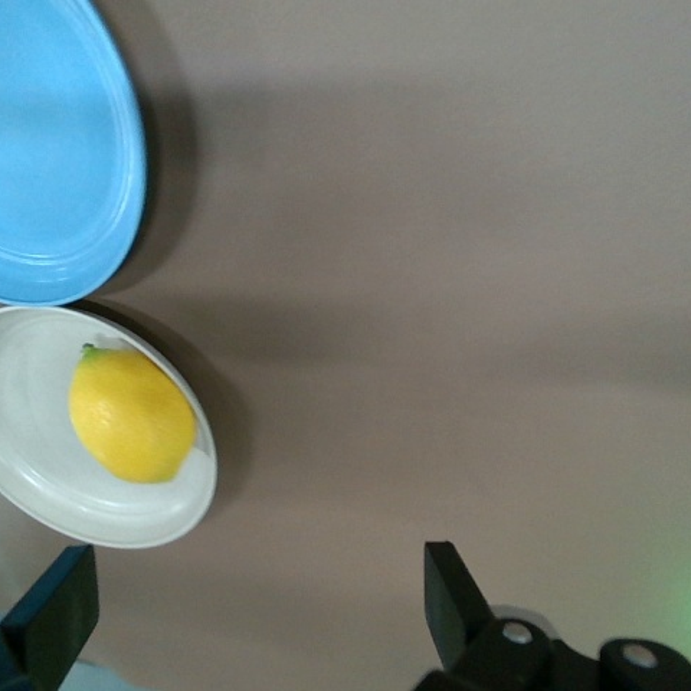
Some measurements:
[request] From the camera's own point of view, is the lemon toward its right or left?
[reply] left
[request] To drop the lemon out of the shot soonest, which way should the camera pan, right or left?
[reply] right
